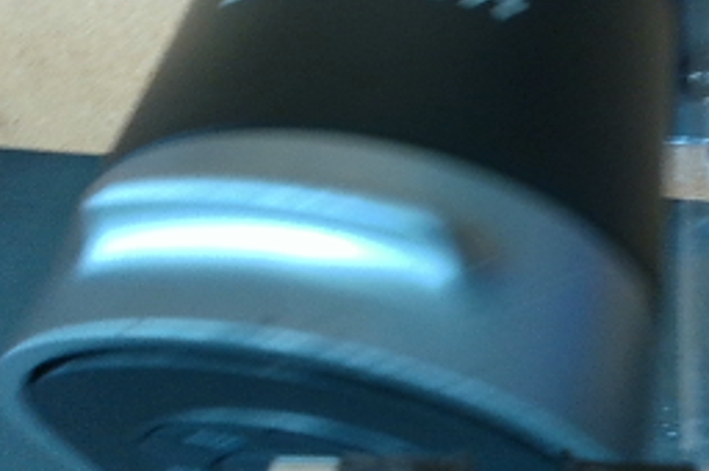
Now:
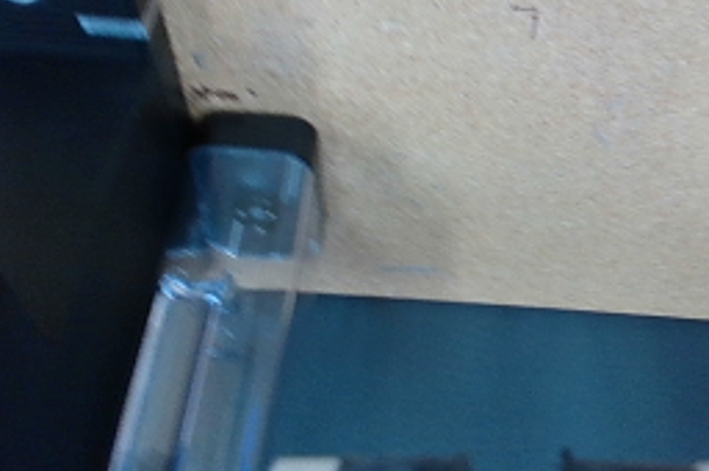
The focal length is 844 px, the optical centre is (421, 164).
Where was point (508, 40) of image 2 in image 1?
out of view
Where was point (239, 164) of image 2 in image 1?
out of view
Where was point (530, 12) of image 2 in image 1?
out of view
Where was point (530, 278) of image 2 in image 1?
out of view
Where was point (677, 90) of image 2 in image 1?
out of view
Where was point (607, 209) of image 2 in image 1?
out of view
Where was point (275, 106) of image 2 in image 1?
out of view
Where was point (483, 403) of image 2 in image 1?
out of view
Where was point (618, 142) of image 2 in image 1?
out of view
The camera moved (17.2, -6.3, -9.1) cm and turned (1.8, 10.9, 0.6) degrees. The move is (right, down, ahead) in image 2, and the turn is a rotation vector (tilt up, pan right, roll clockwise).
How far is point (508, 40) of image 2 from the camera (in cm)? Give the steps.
In image 1: out of view, so can't triangulate
Depth ≈ 46.5 cm
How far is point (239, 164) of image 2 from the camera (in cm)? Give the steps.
In image 1: out of view, so can't triangulate
Depth ≈ 51.0 cm
